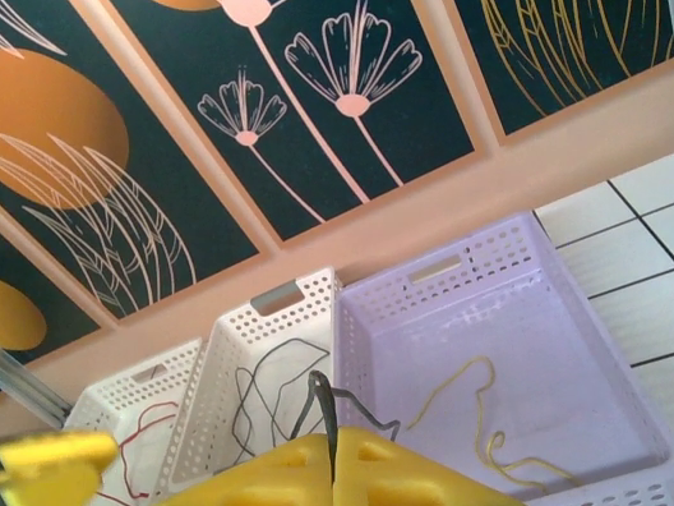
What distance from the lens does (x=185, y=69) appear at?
63.7 cm

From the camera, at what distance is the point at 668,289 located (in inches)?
20.14

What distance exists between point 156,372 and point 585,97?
28.47 inches

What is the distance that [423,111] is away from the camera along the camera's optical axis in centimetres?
66.2

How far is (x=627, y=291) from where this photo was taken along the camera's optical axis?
20.98 inches

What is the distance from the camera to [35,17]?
1.988 ft

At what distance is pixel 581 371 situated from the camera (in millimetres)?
486

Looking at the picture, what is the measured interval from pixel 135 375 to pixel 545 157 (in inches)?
27.18

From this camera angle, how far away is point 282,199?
0.738 meters

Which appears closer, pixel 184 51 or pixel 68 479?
pixel 68 479

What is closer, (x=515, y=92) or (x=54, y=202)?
(x=515, y=92)

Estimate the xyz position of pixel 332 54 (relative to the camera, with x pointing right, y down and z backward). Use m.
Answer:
(-0.006, -0.242, -0.625)

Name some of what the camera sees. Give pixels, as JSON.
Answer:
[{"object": "thin black cable", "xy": [359, 405]}]

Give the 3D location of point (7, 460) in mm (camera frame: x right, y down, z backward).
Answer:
(-175, 110, -255)

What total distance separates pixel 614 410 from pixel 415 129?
1.334 feet

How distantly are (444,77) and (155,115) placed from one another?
0.380 metres

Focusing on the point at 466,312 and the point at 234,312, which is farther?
the point at 234,312

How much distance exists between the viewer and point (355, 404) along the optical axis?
50.6 cm
